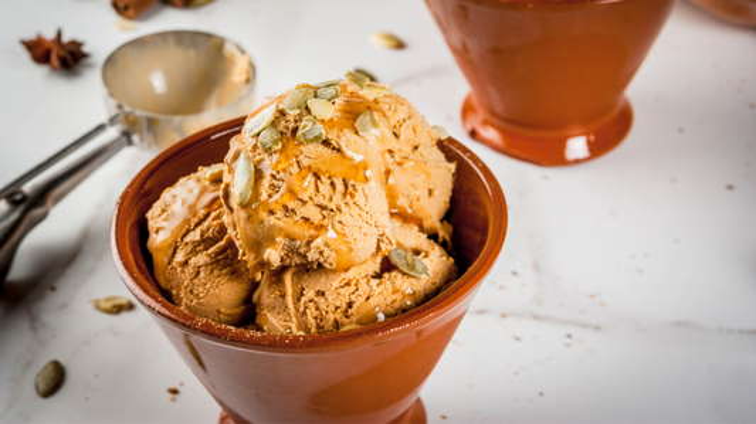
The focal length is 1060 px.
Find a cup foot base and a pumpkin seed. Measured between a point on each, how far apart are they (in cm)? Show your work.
Cup foot base: pixel (549, 139), depth ≈ 36.8 cm
Pumpkin seed: pixel (243, 179), depth ≈ 22.7 cm
Gap in the image plane ≈ 9.0 cm
Depth gap = 36.8 - 22.7 = 14.1 cm
Distance = √(gap in the image plane² + depth gap²) = √(9.0² + 14.1²) = 16.7 cm
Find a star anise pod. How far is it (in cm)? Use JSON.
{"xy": [54, 51], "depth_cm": 40.8}
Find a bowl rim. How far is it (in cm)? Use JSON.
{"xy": [292, 343], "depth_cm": 21.4}
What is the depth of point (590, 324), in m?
0.301
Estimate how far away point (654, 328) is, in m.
0.299
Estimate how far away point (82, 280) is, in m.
0.318
